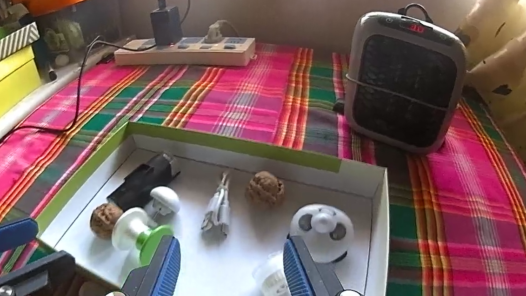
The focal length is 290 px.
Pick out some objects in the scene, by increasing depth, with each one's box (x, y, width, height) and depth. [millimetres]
- white round plastic object: [289, 204, 65, 58]; 181 mm
- white round plastic object: [111, 208, 40, 43]; 188 mm
- walnut: [90, 202, 33, 37]; 194 mm
- walnut: [246, 171, 39, 37]; 206 mm
- white round plastic object: [150, 186, 31, 30]; 209 mm
- black portable heater: [344, 4, 122, 150]; 215 mm
- black plastic object: [107, 153, 72, 58]; 218 mm
- white power strip: [115, 37, 140, 30]; 418 mm
- white cable: [203, 20, 37, 24]; 450 mm

